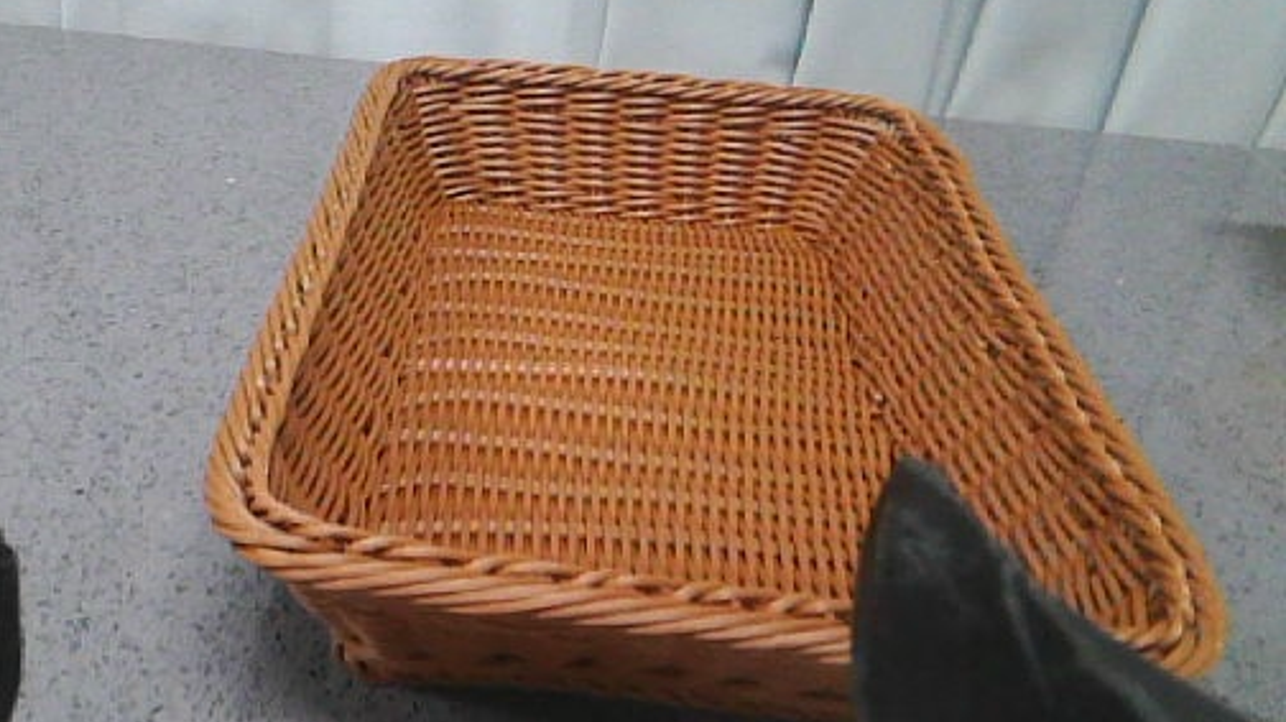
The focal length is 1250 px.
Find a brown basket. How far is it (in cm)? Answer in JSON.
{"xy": [608, 343], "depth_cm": 47.1}
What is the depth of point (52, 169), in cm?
58.3
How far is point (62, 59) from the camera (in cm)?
70.0
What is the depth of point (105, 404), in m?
0.430
